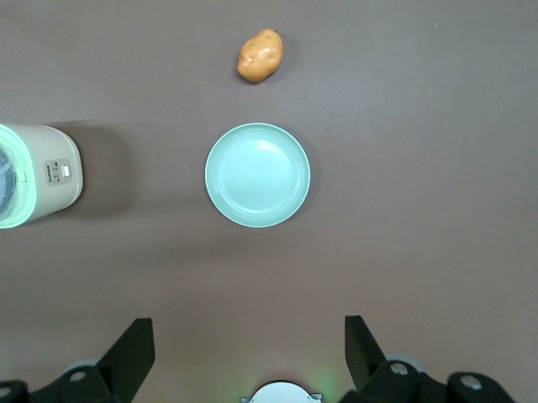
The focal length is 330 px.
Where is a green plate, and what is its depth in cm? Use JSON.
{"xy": [256, 175], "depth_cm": 62.3}
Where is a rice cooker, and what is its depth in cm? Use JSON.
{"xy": [34, 176], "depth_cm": 48.3}
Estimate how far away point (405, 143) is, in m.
0.621
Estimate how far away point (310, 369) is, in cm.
72.3
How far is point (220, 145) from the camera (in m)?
0.605
